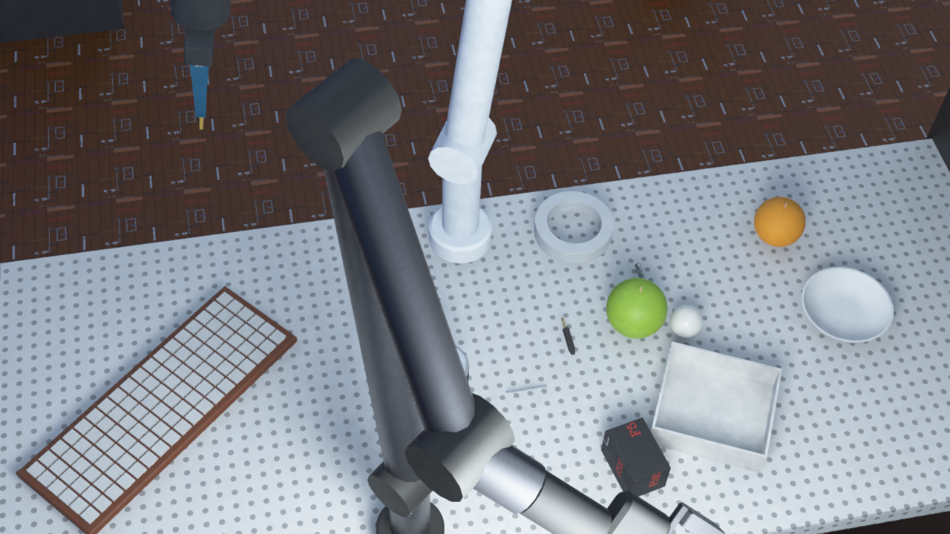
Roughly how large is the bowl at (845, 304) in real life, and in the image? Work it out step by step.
Real span ≈ 12.2 cm
Endpoints: (805, 284), (889, 326)
Span in the image = √((889 - 805)² + (326 - 284)²) = 94 px
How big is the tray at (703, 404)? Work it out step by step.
Real span ≈ 14.6 cm
Endpoints: (659, 393), (772, 421)
Span in the image = √((772 - 659)² + (421 - 393)²) = 116 px
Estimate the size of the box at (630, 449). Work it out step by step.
Real span ≈ 8.8 cm
Endpoints: (618, 425), (652, 490)
Span in the image = √((652 - 618)² + (490 - 425)²) = 73 px
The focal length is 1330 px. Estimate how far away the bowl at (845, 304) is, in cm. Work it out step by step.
Depth = focal length × real span / span in the image = 1330 × 12.2 / 94 = 172.6 cm
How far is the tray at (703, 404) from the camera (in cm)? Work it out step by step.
Depth = focal length × real span / span in the image = 1330 × 14.6 / 116 = 167.4 cm
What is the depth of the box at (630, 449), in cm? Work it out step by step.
Depth = focal length × real span / span in the image = 1330 × 8.8 / 73 = 160.3 cm
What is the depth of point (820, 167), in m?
1.941
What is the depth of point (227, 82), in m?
3.295
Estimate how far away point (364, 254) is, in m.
1.042
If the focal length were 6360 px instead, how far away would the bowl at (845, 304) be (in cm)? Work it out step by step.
Depth = focal length × real span / span in the image = 6360 × 12.2 / 94 = 825.4 cm
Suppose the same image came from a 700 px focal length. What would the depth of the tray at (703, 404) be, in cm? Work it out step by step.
Depth = focal length × real span / span in the image = 700 × 14.6 / 116 = 88.1 cm
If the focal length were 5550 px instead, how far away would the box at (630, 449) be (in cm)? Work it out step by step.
Depth = focal length × real span / span in the image = 5550 × 8.8 / 73 = 669.0 cm
